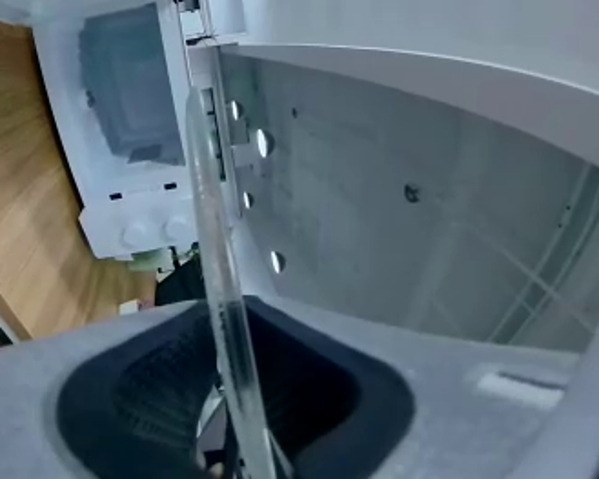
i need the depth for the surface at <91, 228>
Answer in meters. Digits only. 0.398
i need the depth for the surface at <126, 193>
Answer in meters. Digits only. 0.412
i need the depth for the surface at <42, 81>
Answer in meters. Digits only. 0.262
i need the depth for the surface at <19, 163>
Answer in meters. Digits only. 0.233
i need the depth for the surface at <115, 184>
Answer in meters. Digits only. 0.399
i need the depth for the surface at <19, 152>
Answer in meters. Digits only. 0.231
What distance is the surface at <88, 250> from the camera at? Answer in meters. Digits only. 0.461
